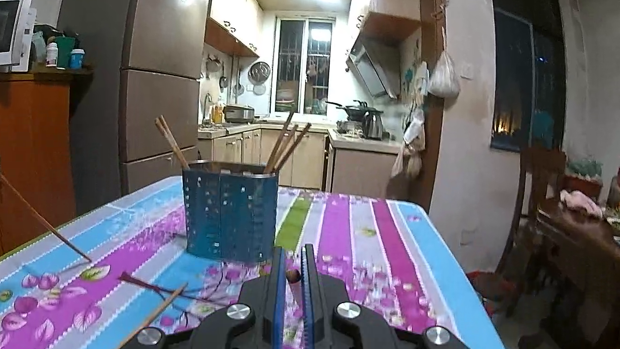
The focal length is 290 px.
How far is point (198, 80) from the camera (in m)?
1.380
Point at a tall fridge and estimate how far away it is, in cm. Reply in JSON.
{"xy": [134, 7], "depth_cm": 79.4}
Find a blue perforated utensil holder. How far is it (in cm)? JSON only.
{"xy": [228, 199], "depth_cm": 40.4}
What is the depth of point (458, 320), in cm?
30.2
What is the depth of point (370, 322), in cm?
7.3
